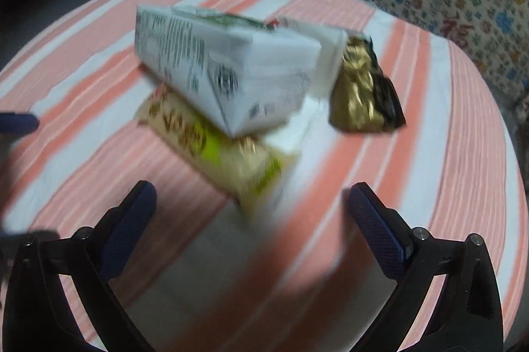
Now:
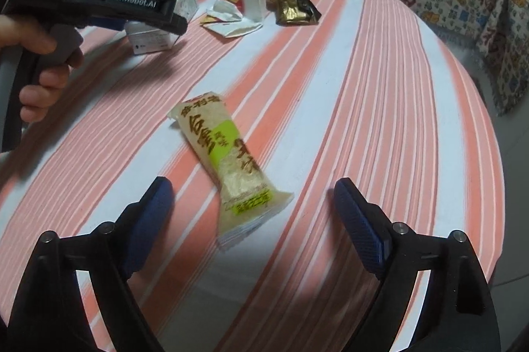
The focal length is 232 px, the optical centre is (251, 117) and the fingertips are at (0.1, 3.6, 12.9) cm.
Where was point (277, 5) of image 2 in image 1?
[335, 81]
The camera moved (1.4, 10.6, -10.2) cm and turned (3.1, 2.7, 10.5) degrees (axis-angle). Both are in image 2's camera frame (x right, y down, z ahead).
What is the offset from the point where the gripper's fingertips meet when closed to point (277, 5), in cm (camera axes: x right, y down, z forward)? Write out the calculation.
Match in image 1: (335, 81)
Lens distortion: too large to triangulate
Estimated depth ≈ 24.6 cm
Right of the camera ≈ 3.0 cm
Down from the camera ≈ -13.0 cm
From the fingertips = (right, down, depth) - fingertips = (3.0, -13.0, 24.6) - (0.1, 3.6, 12.9) = (2.9, -16.6, 11.7) cm
Is that point where the fingertips would close? no
